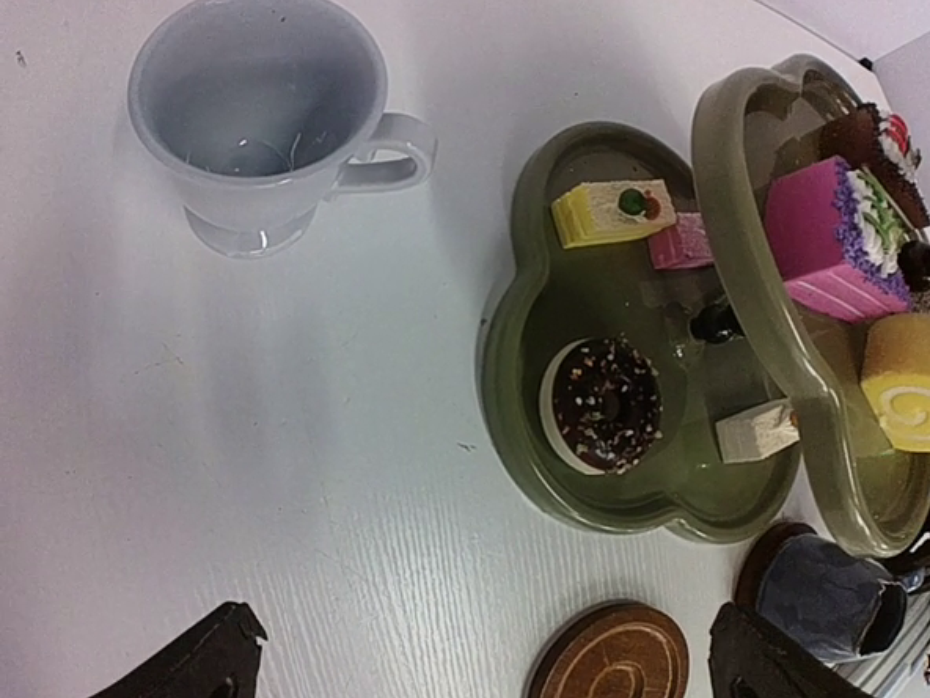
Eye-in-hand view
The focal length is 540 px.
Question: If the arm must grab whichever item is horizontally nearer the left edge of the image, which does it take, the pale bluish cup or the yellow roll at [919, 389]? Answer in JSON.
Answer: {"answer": "the pale bluish cup"}

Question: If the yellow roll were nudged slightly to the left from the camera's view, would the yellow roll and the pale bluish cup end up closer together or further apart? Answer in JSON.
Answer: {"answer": "closer together"}

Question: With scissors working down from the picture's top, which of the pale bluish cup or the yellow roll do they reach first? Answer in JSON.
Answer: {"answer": "the pale bluish cup"}

